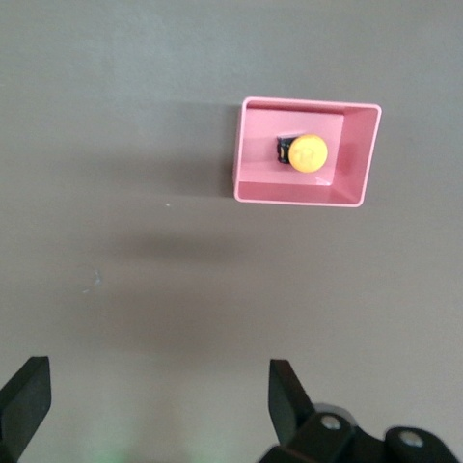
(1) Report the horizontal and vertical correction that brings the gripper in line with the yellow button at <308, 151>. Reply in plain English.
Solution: Adjust 13.6 cm right and 11.6 cm up.
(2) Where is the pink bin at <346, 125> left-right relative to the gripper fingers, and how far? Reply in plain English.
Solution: Just about 20.3 cm right.
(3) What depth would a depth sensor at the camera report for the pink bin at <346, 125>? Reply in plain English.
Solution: About 44.3 cm from the camera.
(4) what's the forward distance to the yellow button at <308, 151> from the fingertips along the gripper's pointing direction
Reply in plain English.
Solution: About 22.9 cm along the axis.
